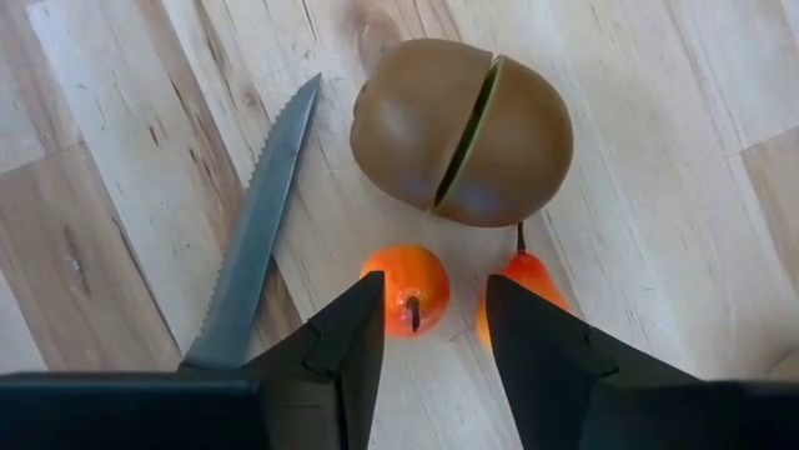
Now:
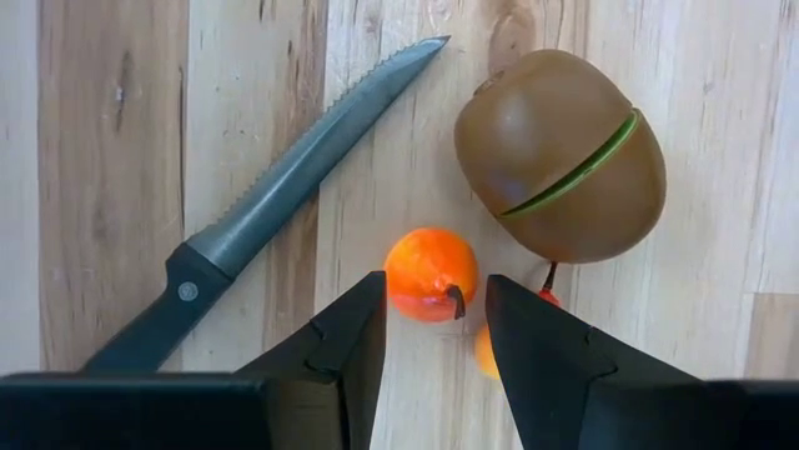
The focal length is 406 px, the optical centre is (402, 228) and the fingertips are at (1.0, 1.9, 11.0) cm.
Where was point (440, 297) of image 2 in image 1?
[406, 312]
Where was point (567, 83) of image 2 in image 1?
[421, 66]
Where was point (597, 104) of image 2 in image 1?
[459, 70]
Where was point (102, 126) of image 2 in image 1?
[76, 298]
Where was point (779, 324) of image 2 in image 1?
[783, 169]
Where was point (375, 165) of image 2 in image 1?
[312, 214]
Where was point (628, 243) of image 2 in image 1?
[558, 178]
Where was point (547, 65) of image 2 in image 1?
[400, 58]
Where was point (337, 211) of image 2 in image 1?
[299, 268]
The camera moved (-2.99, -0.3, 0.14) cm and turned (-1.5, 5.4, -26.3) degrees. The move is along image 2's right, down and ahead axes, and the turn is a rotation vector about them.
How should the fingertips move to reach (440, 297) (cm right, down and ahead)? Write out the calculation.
Same point in image 1: (406, 312)
Lens distortion: small
With the camera's turn undone = (406, 312) rotated by (1.5, -5.4, 26.3) degrees = (334, 286)
Shift in x = 334 - 440 = -106 px
Pixels from centre = 334 - 402 = -68 px
Depth = (focal length * move right - pixels from centre * move ahead) / shift = (406 * (-2.99) - (-68) * 0.14) / (-106) = (-1213.94 - (-9.52)) / (-106) = -1204.42 / (-106) = 11.4 cm
Right of the camera = (x - centre x) * depth / focal length = (440 - 402) * 11.4 / 406 = 1.1 cm
Down from the camera = (y - centre y) * depth / focal length = (297 - 228) * 11.4 / 406 = 1.9 cm
Offset = (right, down, depth) - fingertips = (1.1, 1.9, 11.4) - (1.0, 1.9, 11.0) = (0.1, 0.0, 0.4) cm
Is that point where the fingertips would close? yes
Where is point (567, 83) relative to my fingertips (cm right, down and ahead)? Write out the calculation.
Same point in image 1: (421, 66)
Lens distortion: small
With the camera's turn undone = (421, 66) rotated by (1.5, -5.4, 26.3) degrees = (456, 72)
Shift in x = 456 - 567 = -111 px
Pixels from centre = 456 - 402 = 54 px
Depth = (focal length * move right - pixels from centre * move ahead) / shift = (406 * (-2.99) - 54 * 0.14) / (-111) = (-1213.94 - 7.56) / (-111) = -1221.5 / (-111) = 11.0 cm
Right of the camera = (x - centre x) * depth / focal length = (567 - 402) * 11.0 / 406 = 4.5 cm
Down from the camera = (y - centre y) * depth / focal length = (83 - 228) * 11.0 / 406 = -3.9 cm
Offset = (right, down, depth) - fingertips = (4.5, -3.9, 11.0) - (1.0, 1.9, 11.0) = (3.5, -5.8, 0.0) cm
Is that point where the fingertips would close? no
